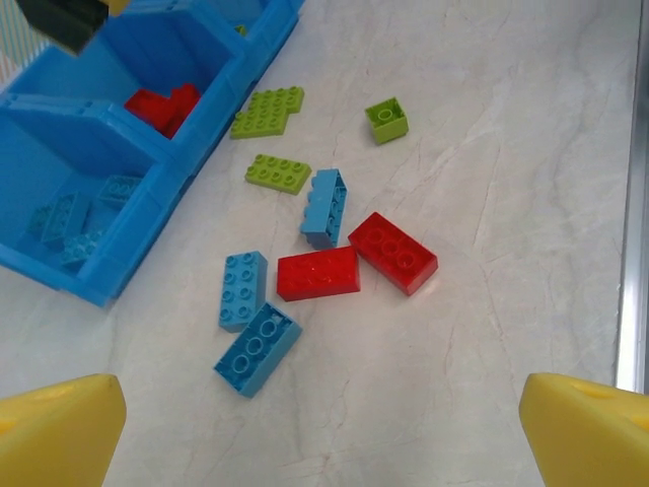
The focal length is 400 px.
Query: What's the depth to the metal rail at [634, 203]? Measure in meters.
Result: The depth of the metal rail at [634, 203] is 0.282 m.
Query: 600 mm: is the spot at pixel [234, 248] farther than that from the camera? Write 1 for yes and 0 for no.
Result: 0
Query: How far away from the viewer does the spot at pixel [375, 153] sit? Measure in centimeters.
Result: Relative to the camera, the spot at pixel [375, 153] sits at a depth of 37.8 cm.
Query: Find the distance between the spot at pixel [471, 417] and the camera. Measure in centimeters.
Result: Relative to the camera, the spot at pixel [471, 417] sits at a depth of 24.6 cm.
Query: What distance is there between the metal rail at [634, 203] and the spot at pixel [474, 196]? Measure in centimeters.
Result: The metal rail at [634, 203] and the spot at pixel [474, 196] sit about 10.8 cm from each other.
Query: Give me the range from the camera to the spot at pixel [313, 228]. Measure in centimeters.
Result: From where the picture was taken, the spot at pixel [313, 228] is about 31.8 cm away.
